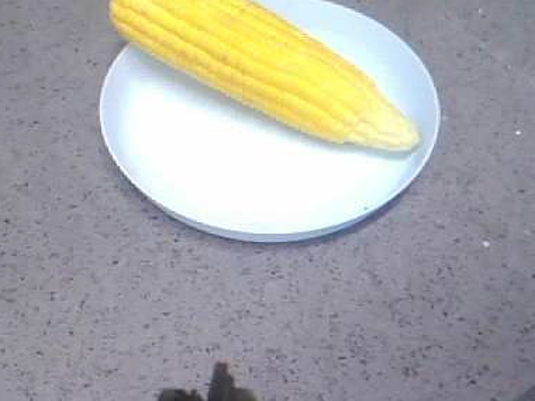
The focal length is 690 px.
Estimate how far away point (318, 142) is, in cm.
37.8
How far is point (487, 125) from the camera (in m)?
0.382
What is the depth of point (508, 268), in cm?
33.3
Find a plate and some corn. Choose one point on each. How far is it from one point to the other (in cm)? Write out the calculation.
Plate: pixel (228, 170), depth: about 36.9 cm
Corn: pixel (187, 20), depth: about 35.8 cm
Offset across the image: about 7.9 cm
Depth offset = 36.9 - 35.8 = 1.1 cm
Straight-line distance = sqrt(offset across the image^2 + depth offset^2) = sqrt(7.9^2 + 1.1^2) = 8.0 cm
